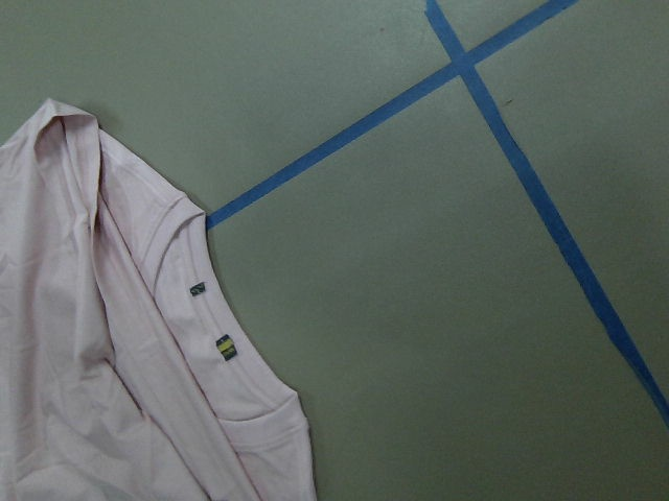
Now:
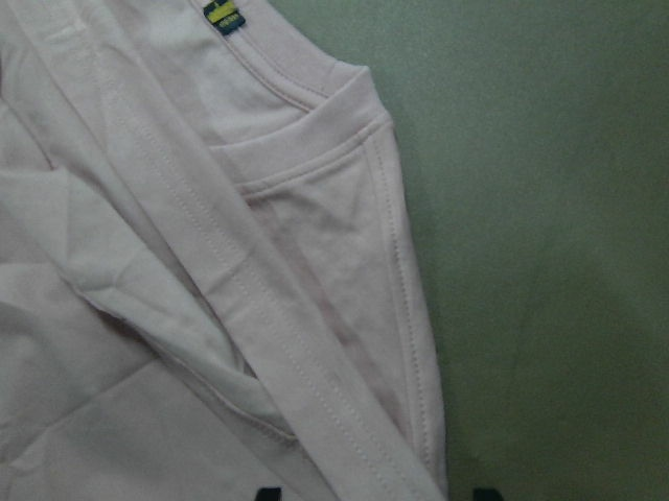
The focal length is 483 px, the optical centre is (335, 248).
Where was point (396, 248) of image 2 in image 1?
[307, 494]
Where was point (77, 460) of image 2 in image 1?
out of view
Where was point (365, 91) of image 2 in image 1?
[295, 407]
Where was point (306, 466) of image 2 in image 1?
out of view
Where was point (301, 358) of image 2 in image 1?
out of view
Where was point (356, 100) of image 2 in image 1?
[290, 409]
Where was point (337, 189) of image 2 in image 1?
[280, 456]
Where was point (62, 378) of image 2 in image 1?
out of view
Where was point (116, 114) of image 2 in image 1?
[176, 392]
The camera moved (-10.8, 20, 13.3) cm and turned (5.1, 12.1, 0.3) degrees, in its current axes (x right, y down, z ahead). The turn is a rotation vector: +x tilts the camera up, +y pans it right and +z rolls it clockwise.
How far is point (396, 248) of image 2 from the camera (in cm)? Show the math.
Match in image 1: (307, 494)
Lens distortion: small
Without the rotation = (307, 494) rotated by (-5.1, -12.1, -0.3) degrees = (199, 562)
Parallax in y = 562 - 248 = 314 px
Pixels from centre = 562 - 248 = 314 px
Depth = (focal length * move down - pixels from centre * move ahead) / parallax = (483 * 20 - 314 * 13.3) / 314 = (9660 - 4176.2) / 314 = 5483.8 / 314 = 17.5 cm
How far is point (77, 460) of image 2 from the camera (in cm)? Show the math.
Match in image 1: out of view, so can't triangulate
Estimated depth ~ 18.3 cm
